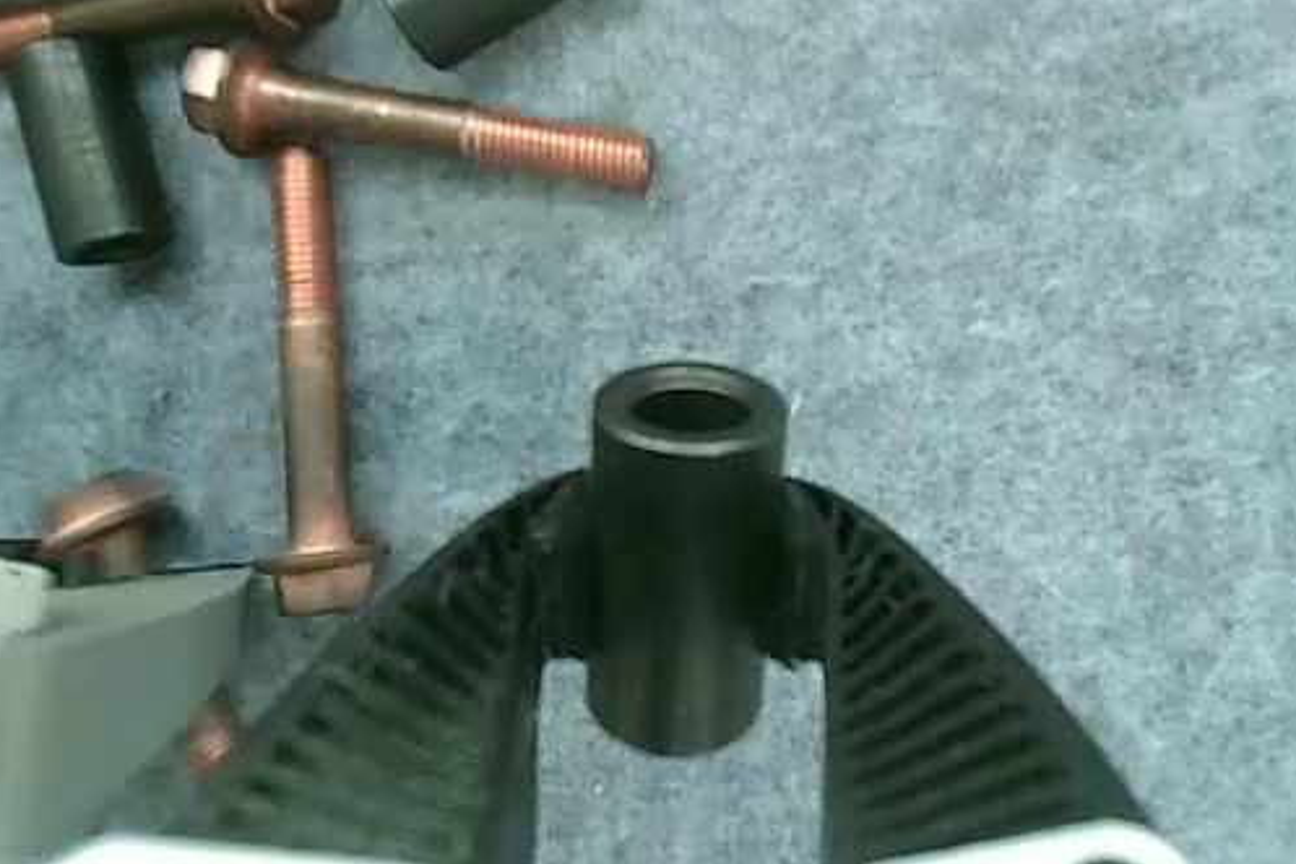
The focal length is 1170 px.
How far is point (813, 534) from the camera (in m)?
0.114
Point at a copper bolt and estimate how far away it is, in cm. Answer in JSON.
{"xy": [251, 102], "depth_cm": 18.9}
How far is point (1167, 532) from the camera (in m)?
0.181
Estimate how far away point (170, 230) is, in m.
0.196
